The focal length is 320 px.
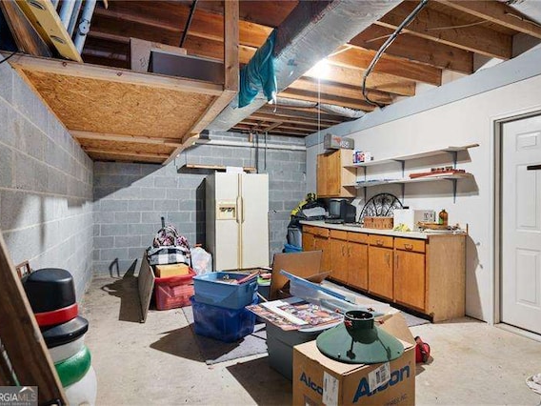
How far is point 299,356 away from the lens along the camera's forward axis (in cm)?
172

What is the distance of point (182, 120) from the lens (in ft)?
9.23

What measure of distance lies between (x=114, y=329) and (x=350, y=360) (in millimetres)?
2529

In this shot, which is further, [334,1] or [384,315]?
[384,315]

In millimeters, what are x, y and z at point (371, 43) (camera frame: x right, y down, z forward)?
(912, -1430, 2859)

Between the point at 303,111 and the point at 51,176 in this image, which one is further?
the point at 303,111

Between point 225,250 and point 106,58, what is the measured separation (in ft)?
10.5

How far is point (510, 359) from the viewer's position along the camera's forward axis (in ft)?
8.00

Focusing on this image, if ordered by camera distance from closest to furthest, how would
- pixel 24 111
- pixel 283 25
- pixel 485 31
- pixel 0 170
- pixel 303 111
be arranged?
1. pixel 0 170
2. pixel 24 111
3. pixel 283 25
4. pixel 485 31
5. pixel 303 111

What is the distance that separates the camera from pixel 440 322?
10.6 ft

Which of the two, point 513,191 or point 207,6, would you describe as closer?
point 207,6

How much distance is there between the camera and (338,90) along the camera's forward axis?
412 centimetres

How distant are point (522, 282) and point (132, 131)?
405 centimetres

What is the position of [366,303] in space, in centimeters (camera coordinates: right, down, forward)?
(75, 78, 248)

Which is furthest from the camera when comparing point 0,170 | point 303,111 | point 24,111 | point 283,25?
point 303,111

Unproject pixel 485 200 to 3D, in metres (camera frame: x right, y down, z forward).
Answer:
(2.21, -0.02, 3.23)

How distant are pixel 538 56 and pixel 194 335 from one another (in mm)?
3963

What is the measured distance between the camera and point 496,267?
318 centimetres

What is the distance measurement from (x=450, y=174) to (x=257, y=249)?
129 inches

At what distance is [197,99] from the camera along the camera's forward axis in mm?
2248

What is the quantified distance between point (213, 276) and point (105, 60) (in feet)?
7.90

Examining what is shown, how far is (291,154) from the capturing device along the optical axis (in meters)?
6.54

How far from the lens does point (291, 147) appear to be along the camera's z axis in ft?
21.3
